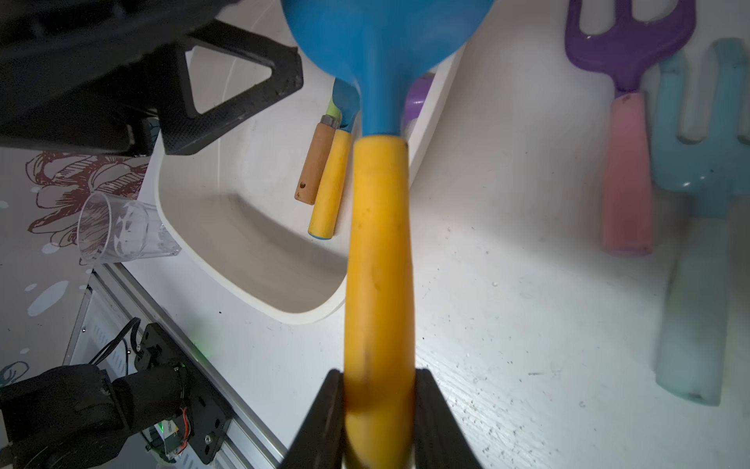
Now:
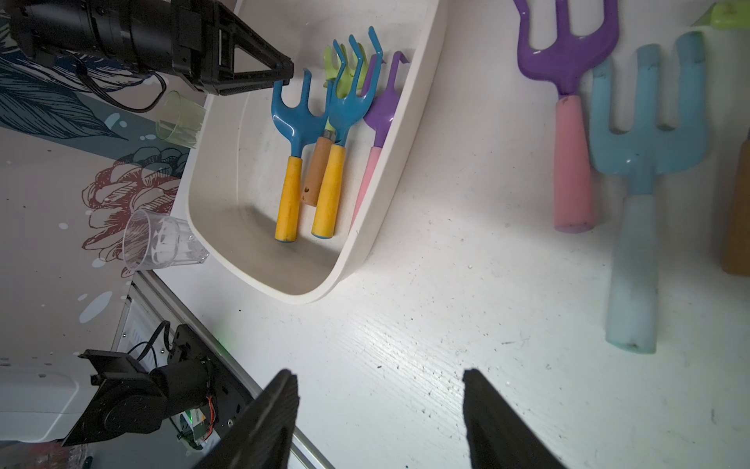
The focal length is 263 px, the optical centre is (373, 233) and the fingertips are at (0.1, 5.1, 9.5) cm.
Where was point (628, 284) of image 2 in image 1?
[689, 324]
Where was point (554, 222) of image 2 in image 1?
[601, 242]
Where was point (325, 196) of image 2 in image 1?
[325, 190]
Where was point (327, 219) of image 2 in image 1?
[327, 218]
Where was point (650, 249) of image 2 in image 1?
[719, 285]
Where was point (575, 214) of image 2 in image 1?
[631, 237]
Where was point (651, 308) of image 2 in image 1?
[719, 354]
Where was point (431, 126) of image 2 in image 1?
[455, 116]
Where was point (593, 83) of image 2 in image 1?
[661, 79]
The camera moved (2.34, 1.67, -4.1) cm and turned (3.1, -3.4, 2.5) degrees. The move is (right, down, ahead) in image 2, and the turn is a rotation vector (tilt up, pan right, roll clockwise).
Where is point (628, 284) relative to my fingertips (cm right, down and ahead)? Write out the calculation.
Same point in image 1: (689, 324)
Lens distortion: small
Without the rotation = (689, 324) rotated by (-3.1, 3.4, -2.5) degrees = (742, 333)
Shift in x = 742 - 628 = 114 px
Pixels from centre = 742 - 373 = 369 px
Depth = (focal length * move right - pixels from centre * move ahead) / shift = (263 * 2.34 - 369 * (-4.1)) / 114 = (615.42 - (-1512.9)) / 114 = 2128.32 / 114 = 18.7 cm
Right of the camera ~ 18.1 cm
Down from the camera ~ 3.4 cm
Offset = (right, down, depth) - fingertips = (18.1, 3.4, 18.7) - (0.1, 5.1, 9.5) = (18.0, -1.7, 9.2) cm
Would the fingertips close on that exact spot? no
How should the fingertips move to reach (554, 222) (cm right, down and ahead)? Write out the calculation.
Same point in image 1: (601, 242)
Lens distortion: small
Without the rotation = (601, 242) rotated by (-3.1, 3.4, -2.5) degrees = (631, 246)
Shift in x = 631 - 554 = 77 px
Pixels from centre = 631 - 373 = 258 px
Depth = (focal length * move right - pixels from centre * move ahead) / shift = (263 * 2.34 - 258 * (-4.1)) / 77 = (615.42 - (-1057.8)) / 77 = 1673.22 / 77 = 21.7 cm
Right of the camera ~ 14.8 cm
Down from the camera ~ -0.8 cm
Offset = (right, down, depth) - fingertips = (14.8, -0.8, 21.7) - (0.1, 5.1, 9.5) = (14.7, -5.9, 12.2) cm
Would the fingertips close on that exact spot? no
